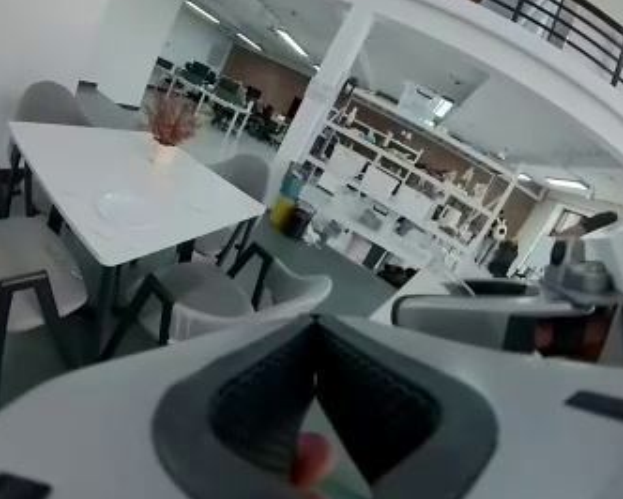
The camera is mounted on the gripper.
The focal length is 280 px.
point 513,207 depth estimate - 473cm
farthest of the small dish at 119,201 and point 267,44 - point 267,44
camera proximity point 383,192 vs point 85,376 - point 85,376
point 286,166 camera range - 277cm
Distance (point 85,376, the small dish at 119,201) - 74cm
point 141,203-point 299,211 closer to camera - point 141,203
